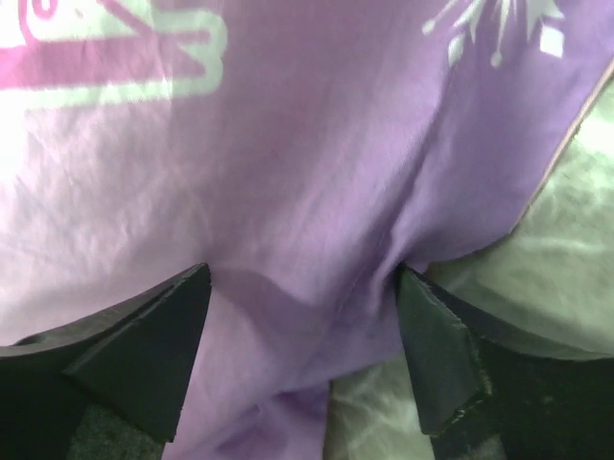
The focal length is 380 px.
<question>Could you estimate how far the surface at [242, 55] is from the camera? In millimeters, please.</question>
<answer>115 millimeters</answer>
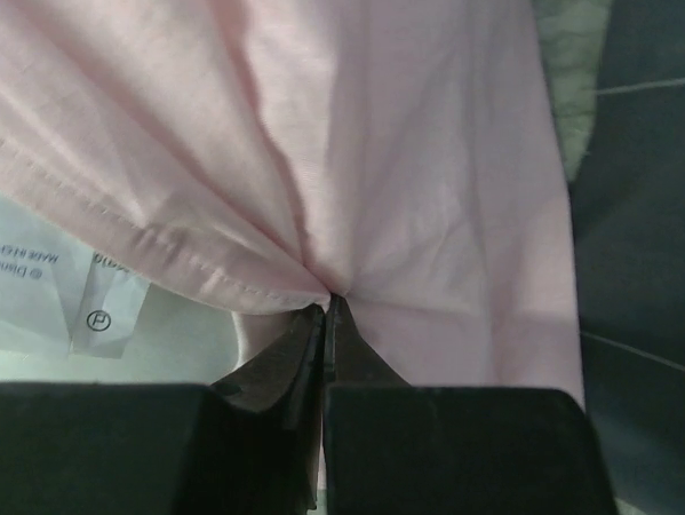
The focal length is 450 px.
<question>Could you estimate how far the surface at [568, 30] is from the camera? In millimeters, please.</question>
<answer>160 millimeters</answer>
